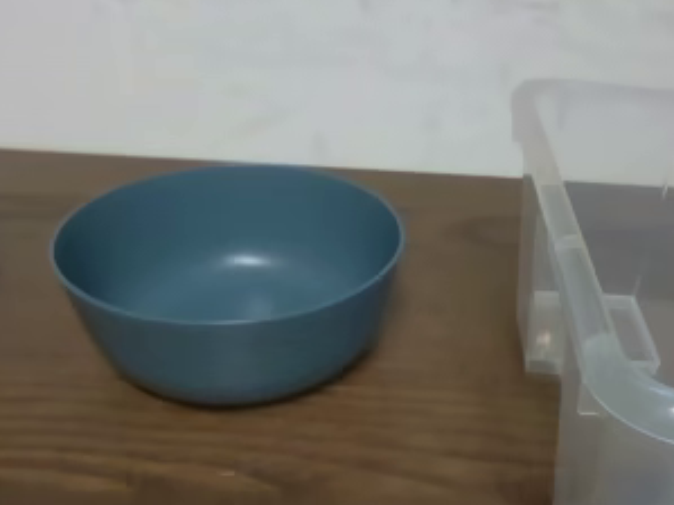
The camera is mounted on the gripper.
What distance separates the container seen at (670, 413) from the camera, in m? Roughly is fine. 0.16 m
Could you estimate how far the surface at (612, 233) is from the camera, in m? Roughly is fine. 0.40 m
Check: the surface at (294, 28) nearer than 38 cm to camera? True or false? false
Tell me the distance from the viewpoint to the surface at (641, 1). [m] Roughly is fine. 0.51 m
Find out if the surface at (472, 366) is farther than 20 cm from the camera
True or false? true
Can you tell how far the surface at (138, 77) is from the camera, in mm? 606 mm
